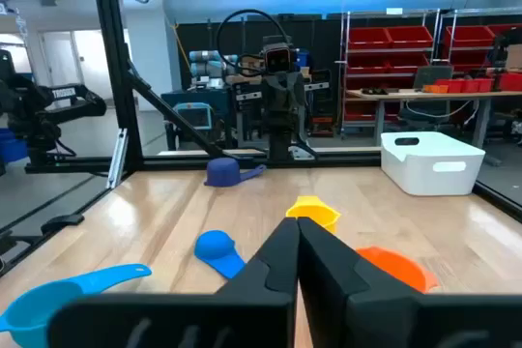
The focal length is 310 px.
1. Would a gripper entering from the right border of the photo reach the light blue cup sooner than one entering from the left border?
No
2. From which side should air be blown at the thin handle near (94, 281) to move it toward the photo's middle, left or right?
Left
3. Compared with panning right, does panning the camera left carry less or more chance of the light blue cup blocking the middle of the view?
More
